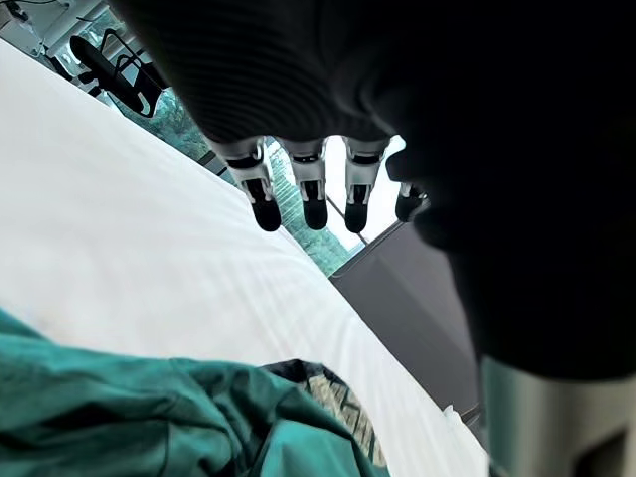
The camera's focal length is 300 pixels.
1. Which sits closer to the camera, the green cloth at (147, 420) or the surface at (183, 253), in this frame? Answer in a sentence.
Of the green cloth at (147, 420) and the surface at (183, 253), the one in front from the camera's view is the green cloth at (147, 420).
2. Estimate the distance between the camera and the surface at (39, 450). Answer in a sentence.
Relative to the camera, the surface at (39, 450) sits at a depth of 0.098 meters.
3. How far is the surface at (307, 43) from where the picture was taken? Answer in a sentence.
The camera sees the surface at (307, 43) at a depth of 0.065 meters.
